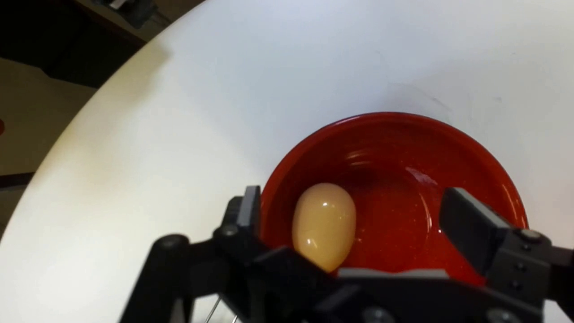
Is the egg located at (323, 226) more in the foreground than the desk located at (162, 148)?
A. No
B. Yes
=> B.
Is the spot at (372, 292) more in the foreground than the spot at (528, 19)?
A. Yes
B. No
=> A.
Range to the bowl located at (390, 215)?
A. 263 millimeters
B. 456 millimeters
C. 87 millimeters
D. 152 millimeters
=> A.
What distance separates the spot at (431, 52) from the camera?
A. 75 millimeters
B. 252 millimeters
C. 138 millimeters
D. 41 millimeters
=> B.
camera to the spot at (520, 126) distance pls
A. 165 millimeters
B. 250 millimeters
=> B.
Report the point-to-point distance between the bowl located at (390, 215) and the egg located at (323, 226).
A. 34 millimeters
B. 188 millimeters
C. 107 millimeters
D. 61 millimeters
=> D.
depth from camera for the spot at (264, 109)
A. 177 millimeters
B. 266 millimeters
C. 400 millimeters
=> B.
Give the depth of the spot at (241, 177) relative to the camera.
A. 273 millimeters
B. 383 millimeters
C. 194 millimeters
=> A.
